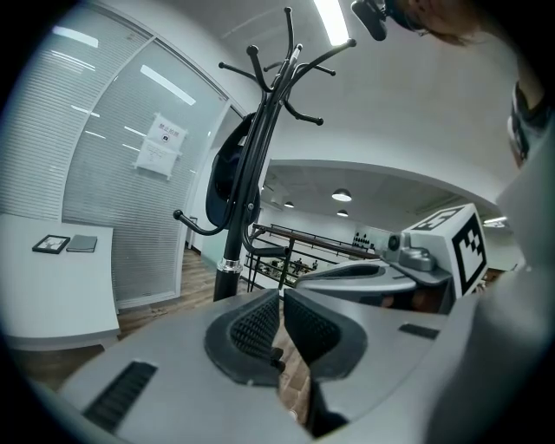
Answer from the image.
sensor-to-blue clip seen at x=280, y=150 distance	No blue clip in this image.
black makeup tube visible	No.
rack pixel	x=260, y=140
